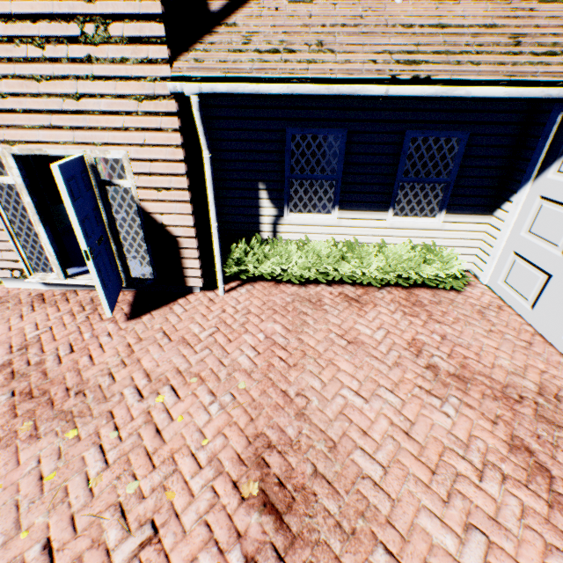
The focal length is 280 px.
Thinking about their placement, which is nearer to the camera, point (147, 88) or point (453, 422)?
point (453, 422)

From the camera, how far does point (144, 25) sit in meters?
3.35

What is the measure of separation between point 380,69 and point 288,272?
331 cm

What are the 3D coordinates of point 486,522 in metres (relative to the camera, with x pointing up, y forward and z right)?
(-2.00, 2.33, 1.69)

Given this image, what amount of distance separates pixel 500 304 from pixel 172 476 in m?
5.61

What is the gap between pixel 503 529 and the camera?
229cm

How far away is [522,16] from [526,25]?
0.66ft

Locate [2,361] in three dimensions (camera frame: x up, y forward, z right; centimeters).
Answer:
(-110, 391, -388)

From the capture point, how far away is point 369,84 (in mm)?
3461

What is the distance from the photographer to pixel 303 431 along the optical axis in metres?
3.00

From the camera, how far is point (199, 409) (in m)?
3.23

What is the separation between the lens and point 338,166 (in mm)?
5027

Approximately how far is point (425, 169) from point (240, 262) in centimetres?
395

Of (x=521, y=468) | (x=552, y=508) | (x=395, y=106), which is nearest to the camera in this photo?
(x=552, y=508)

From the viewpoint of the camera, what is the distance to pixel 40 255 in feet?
18.0

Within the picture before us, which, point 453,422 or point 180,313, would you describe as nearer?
point 453,422

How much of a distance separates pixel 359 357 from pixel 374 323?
33.7 inches

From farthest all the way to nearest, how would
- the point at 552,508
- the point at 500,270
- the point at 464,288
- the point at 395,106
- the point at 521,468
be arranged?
1. the point at 464,288
2. the point at 500,270
3. the point at 395,106
4. the point at 521,468
5. the point at 552,508

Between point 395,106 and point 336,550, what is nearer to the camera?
point 336,550

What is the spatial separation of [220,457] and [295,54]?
473 centimetres

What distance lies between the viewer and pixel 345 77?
340cm

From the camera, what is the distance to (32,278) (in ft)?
17.4

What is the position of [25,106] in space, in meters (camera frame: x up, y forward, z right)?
(2.41, 3.86, -3.52)
